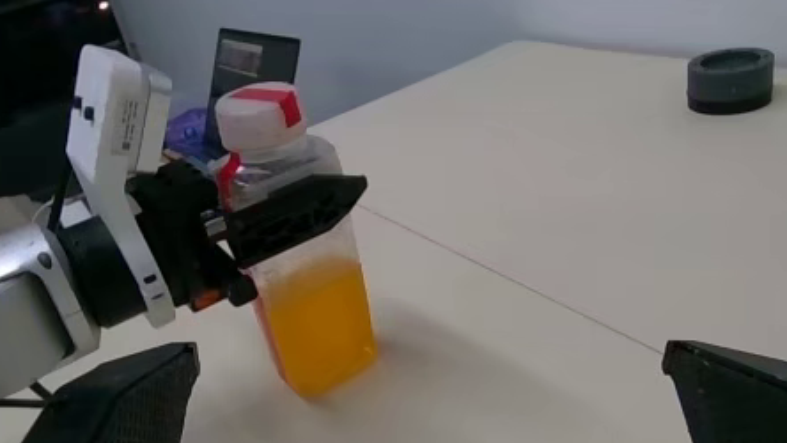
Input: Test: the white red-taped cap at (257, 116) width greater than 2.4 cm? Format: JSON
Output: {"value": true}
